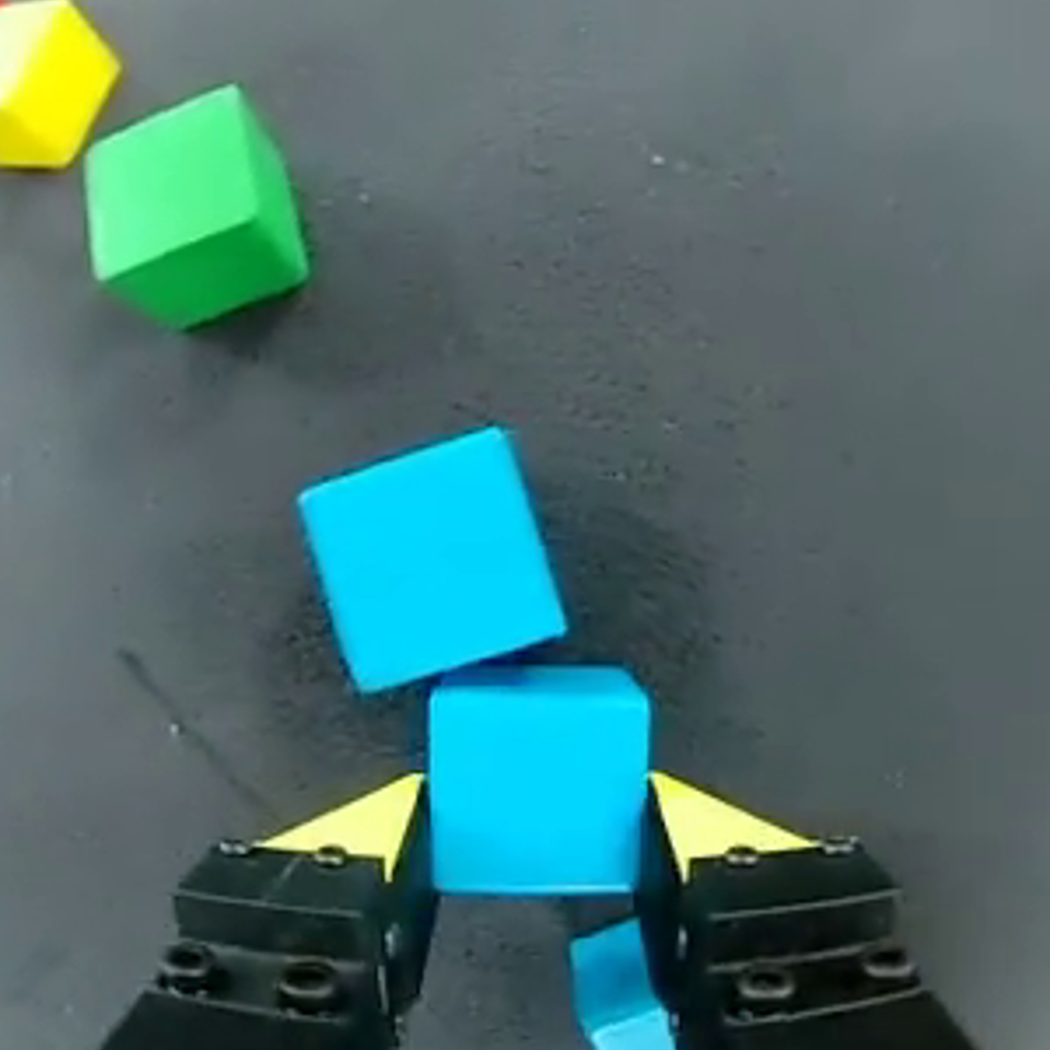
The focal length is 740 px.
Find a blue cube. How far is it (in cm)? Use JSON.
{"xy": [425, 544], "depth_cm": 10.2}
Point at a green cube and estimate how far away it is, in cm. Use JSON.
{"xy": [194, 218], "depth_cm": 10.5}
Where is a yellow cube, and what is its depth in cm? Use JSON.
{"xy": [29, 71], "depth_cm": 10.9}
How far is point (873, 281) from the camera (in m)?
0.135
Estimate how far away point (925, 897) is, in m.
0.126
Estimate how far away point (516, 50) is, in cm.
13.8
